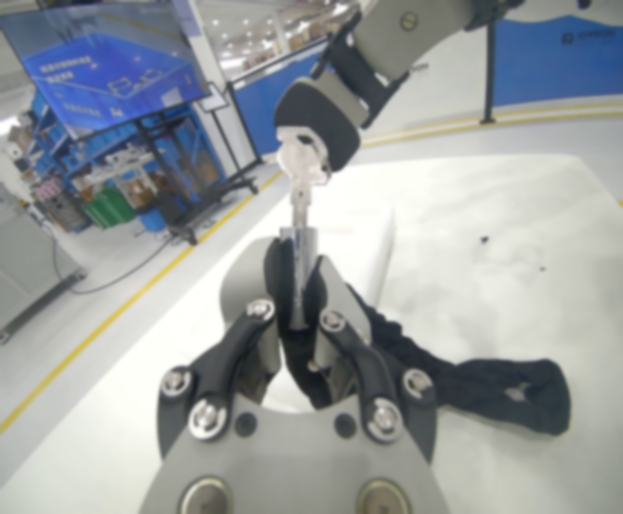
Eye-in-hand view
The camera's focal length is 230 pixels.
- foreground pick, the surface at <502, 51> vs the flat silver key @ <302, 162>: flat silver key @ <302, 162>
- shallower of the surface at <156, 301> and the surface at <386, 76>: surface at <386, 76>
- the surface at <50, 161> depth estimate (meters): 3.81
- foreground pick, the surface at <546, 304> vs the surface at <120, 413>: surface at <546, 304>
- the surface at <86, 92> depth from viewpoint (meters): 1.46
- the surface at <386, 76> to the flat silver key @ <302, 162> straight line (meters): 0.08
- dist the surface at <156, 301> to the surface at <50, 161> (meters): 4.64
